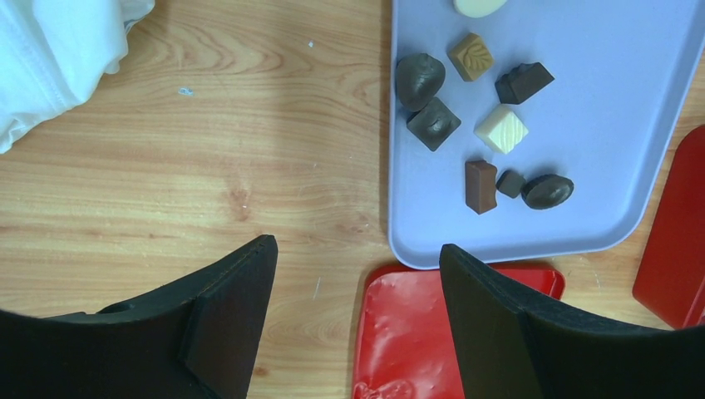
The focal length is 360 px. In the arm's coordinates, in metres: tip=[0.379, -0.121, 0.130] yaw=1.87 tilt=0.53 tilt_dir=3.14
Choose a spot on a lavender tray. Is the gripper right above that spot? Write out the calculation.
Lavender tray: pixel (599, 165)
Where the gripper would land: (332, 170)
Error right in the image ≈ 0.215 m
Error up in the image ≈ -0.002 m
Image right, in the arm's axes = (cos(yaw), sin(yaw)) = (cos(1.87), sin(1.87)) = (-0.295, 0.956)
Image up, in the arm's axes = (-sin(yaw), cos(yaw)) = (-0.956, -0.295)
Move = error right × image right + error up × image up = 0.215 × (-0.295, 0.956) + (-0.002) × (-0.956, -0.295) = (-0.062, 0.206) m
Target = tip + move = (0.379, -0.121) + (-0.062, 0.206) = (0.317, 0.085) m
Length of the move = √((-0.062)² + 0.206²) = 0.215 m
Lined up (within 0.02 m)? 0.215 ≥ 0.02, so no
